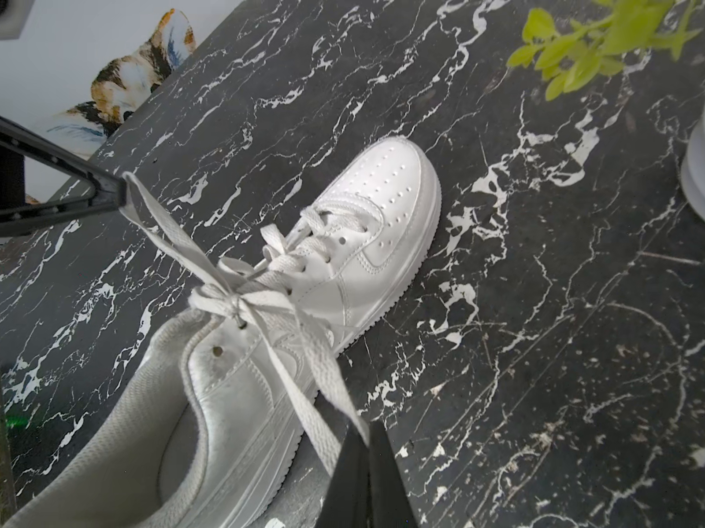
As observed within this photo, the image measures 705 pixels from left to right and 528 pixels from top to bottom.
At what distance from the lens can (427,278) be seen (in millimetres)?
216

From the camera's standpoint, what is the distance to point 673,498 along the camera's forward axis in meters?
0.135

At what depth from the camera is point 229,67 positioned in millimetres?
419

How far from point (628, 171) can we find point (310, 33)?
1.224 feet

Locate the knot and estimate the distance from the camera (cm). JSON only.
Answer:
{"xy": [237, 302], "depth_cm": 13.7}

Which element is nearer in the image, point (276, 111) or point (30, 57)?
point (276, 111)

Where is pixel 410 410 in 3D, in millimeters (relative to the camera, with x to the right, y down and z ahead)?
(38, 89, 190)

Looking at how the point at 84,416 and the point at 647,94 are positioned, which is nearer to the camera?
the point at 647,94

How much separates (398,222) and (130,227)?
0.347 m

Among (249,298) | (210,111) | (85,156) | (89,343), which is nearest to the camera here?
(249,298)

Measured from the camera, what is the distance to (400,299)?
0.218 metres

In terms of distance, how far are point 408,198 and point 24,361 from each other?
0.454 metres

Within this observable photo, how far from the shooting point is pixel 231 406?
0.439ft

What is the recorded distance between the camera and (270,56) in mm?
393

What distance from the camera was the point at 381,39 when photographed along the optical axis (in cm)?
32.9

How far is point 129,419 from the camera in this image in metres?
0.160

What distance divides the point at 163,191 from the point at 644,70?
0.477 meters

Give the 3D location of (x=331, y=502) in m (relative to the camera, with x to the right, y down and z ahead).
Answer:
(-0.004, 0.047, 0.062)
